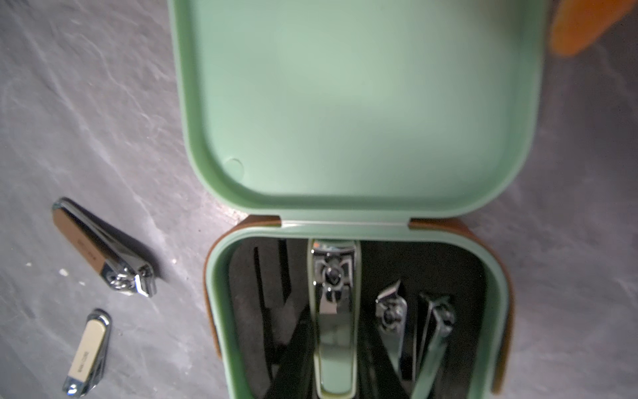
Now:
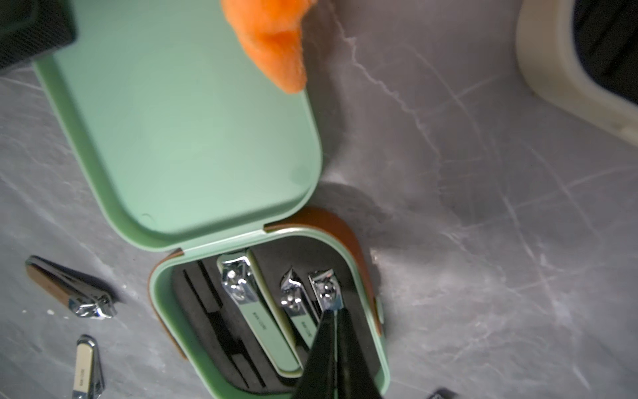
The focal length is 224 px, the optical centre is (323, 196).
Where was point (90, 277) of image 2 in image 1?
[133, 241]
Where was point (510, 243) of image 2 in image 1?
out of view
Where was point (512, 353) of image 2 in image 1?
out of view
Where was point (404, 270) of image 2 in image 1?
[547, 315]
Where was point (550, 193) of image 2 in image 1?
out of view
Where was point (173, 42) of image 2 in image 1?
out of view
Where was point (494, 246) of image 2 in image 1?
out of view
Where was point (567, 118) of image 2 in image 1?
out of view
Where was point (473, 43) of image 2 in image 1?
out of view
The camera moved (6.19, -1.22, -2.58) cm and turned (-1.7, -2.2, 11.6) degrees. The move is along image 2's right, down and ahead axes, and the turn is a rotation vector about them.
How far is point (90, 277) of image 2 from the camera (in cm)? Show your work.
Same point in image 1: (133, 241)
Lens distortion: small
Corrected for the turn = (133, 241) rotated by (1.7, 2.2, -11.6) degrees = (160, 268)
Parallax in x = 160 - 90 = 70 px
Pixels from centre = 160 - 323 = -163 px
Depth = (focal length · move right - pixels from centre · move ahead) / parallax = (224 · 6.19 - (-163) · (-2.58)) / 70 = (1386.56 - 420.54) / 70 = 966.02 / 70 = 13.8 cm
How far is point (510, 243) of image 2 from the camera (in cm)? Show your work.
Same point in image 1: out of view, so can't triangulate
Depth by eye ≈ 10.5 cm
